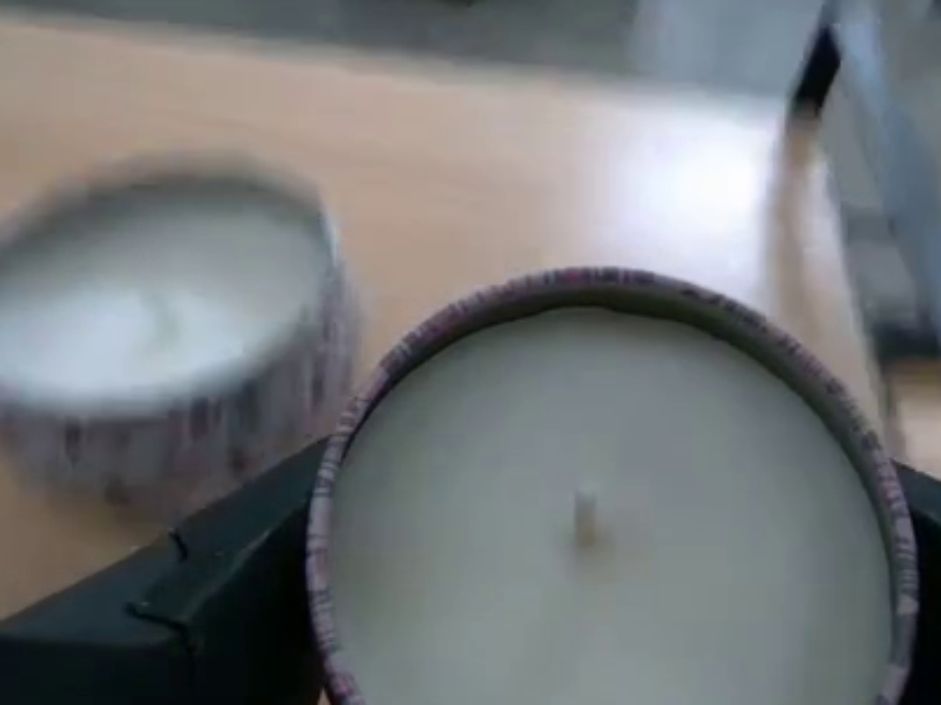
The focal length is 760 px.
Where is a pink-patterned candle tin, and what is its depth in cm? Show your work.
Position in the image: (615, 573)
Endpoints: (311, 510), (907, 510)
Size in the image = 907 - 311 = 596 px
Actual size: about 6.1 cm
Distance = focal length * actual size / size in the image = 760 * 6.1 / 596 = 7.8 cm
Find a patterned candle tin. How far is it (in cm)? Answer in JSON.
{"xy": [155, 456], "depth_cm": 11.6}
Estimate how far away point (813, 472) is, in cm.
8.0
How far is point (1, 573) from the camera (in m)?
0.121
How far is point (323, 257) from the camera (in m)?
0.130
